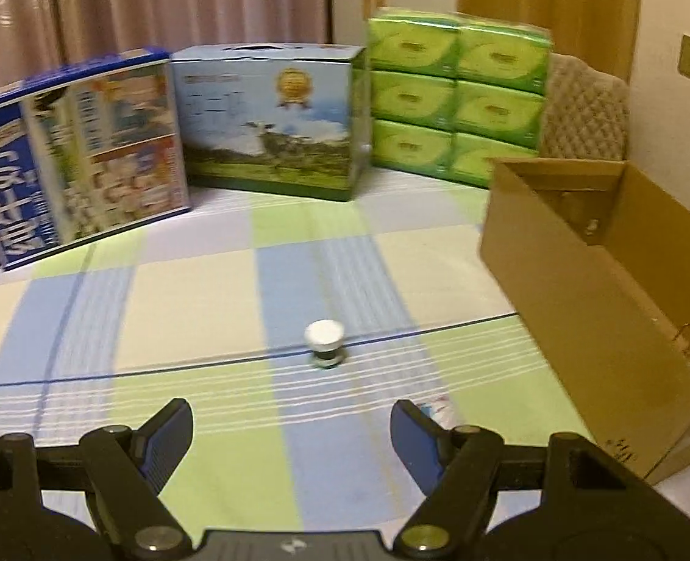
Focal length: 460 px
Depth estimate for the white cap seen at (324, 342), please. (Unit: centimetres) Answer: 38.5 centimetres.
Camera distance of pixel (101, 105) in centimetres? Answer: 44.8 centimetres.
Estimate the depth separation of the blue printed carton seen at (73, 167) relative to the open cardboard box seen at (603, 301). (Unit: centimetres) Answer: 15.3 centimetres.
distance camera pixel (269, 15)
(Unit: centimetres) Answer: 129.2 centimetres.
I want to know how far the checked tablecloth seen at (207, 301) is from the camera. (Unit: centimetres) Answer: 46.0 centimetres.
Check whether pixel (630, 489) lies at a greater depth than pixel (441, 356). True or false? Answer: False.
